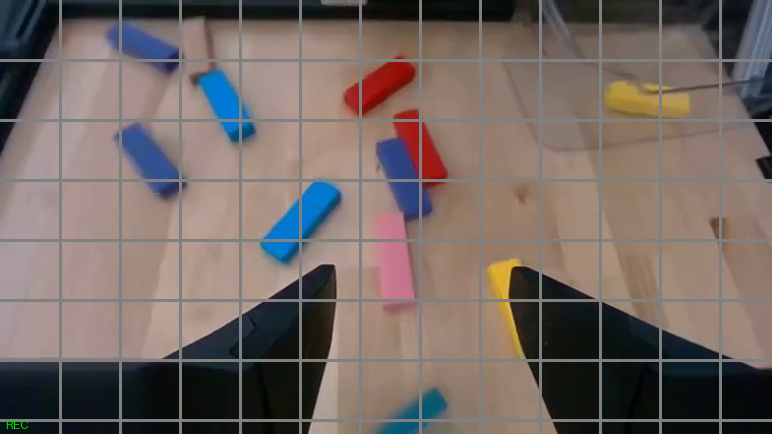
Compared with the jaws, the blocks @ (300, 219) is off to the left.
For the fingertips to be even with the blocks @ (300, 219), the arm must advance 20 centimetres.
